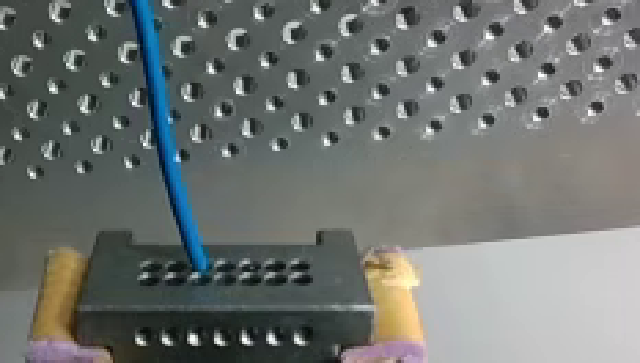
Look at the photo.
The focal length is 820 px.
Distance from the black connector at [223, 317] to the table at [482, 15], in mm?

217 millimetres

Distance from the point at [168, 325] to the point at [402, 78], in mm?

219 millimetres

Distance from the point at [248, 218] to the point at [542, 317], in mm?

167 millimetres

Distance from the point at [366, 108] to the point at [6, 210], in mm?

155 millimetres

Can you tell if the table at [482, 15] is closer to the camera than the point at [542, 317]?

yes

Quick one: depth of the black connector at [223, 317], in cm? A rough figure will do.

11 centimetres

